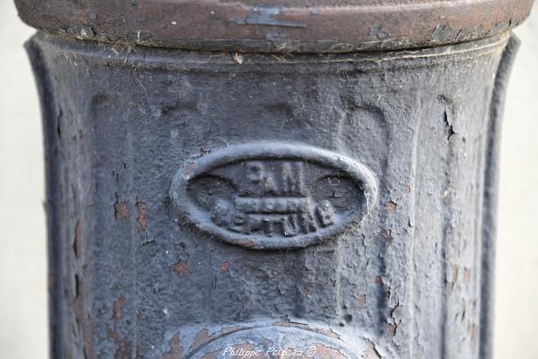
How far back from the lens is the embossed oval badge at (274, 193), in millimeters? 693mm.
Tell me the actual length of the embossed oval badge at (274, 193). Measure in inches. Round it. 4in.
